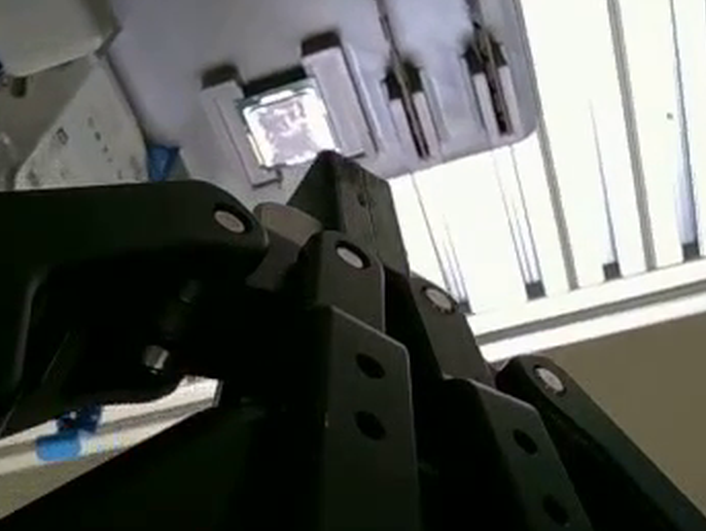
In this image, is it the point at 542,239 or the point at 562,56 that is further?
the point at 542,239

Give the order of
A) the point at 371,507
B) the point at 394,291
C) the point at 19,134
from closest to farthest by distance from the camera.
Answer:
the point at 371,507 < the point at 394,291 < the point at 19,134

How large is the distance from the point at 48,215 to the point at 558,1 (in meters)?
0.298

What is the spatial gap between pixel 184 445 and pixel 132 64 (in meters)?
0.299

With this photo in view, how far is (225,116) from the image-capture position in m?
0.354

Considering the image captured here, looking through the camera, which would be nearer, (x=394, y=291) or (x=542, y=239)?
(x=394, y=291)

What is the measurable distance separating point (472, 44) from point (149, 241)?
27.4cm

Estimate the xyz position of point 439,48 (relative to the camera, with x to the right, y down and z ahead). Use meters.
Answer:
(0.037, -0.093, 0.346)

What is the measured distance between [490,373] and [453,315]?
0.036 ft

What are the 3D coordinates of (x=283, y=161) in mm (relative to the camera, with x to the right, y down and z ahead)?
(-32, -47, 365)

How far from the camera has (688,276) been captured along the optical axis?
0.429m

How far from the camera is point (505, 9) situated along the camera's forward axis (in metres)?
0.338

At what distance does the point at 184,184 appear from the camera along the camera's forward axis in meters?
0.113

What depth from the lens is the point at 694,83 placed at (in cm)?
36.6

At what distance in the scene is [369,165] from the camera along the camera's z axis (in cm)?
37.7

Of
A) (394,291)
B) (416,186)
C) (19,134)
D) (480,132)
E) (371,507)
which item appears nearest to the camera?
(371,507)

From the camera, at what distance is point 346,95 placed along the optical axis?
1.154 ft

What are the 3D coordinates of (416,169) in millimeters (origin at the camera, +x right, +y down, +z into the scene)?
(29, -45, 382)

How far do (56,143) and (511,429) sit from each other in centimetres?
23.7

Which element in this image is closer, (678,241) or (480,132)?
(480,132)

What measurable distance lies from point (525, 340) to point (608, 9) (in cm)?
18.3

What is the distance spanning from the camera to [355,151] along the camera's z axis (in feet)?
1.202

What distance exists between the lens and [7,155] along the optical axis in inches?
10.06
